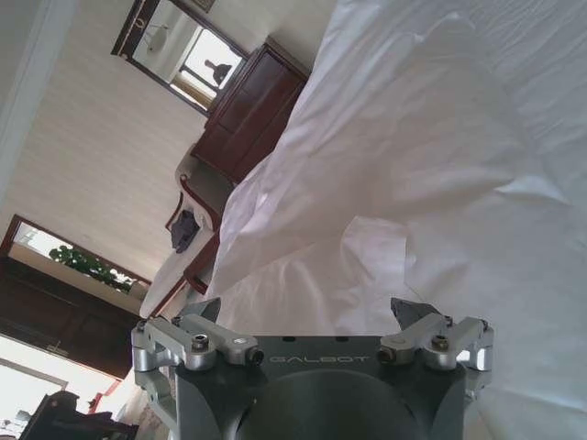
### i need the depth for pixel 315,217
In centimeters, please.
56.7 centimeters.

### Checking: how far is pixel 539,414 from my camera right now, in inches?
9.9 inches.

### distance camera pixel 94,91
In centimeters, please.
338.0 centimeters.

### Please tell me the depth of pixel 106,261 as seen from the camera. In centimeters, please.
451.5 centimeters.

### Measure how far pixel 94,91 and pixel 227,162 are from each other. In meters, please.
1.465 meters.

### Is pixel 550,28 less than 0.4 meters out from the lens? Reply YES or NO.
NO.

